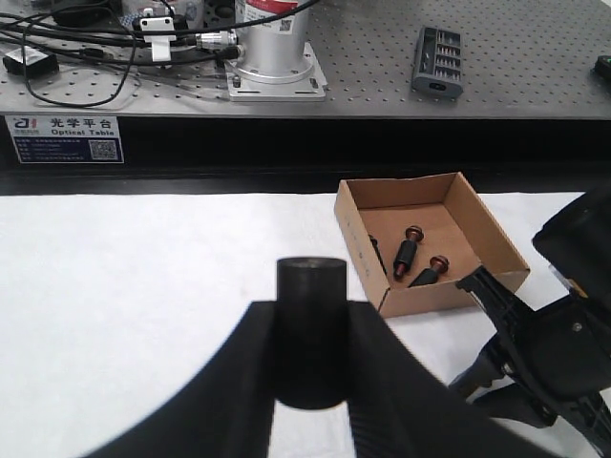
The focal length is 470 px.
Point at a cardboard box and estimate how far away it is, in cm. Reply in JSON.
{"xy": [442, 204], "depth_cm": 57.1}
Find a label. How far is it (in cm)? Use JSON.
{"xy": [43, 138], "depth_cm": 55.4}
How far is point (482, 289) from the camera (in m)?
0.327
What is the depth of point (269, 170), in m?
0.626
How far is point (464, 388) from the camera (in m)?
0.334
